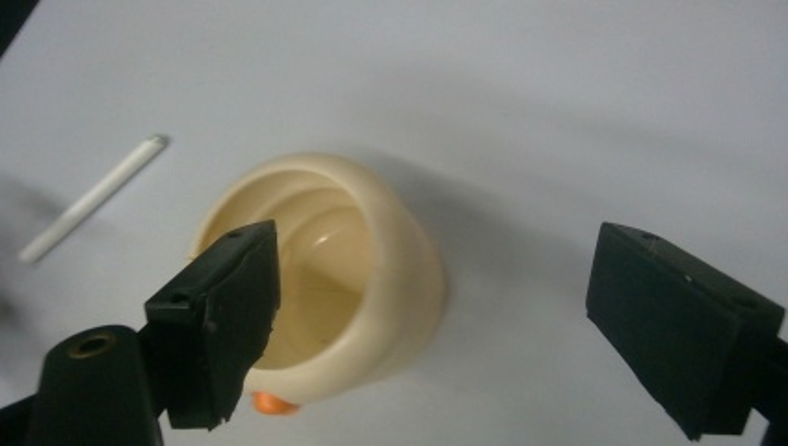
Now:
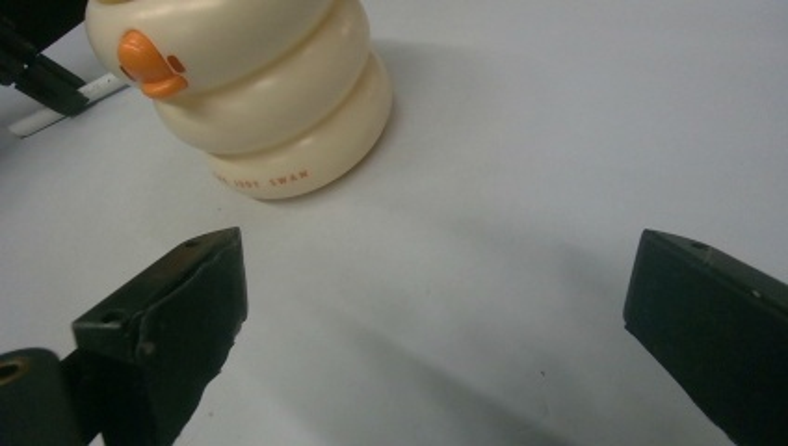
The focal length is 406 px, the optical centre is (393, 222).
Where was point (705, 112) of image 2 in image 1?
hidden
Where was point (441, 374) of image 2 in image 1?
out of view
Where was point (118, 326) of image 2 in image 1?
on the gripper
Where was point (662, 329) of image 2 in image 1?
on the gripper
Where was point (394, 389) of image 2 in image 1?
out of view
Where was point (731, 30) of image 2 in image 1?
[735, 229]
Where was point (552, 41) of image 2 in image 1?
[581, 208]
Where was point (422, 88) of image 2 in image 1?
[462, 247]
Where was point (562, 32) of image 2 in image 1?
[590, 196]
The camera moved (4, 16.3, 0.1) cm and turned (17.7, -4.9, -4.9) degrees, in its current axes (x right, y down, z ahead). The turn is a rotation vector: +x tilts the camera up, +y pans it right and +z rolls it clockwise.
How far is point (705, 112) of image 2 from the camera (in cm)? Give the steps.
In image 1: hidden, so can't triangulate
Depth: about 15.8 cm
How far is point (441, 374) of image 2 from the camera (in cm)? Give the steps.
In image 1: out of view, so can't triangulate
Depth: about 13.3 cm
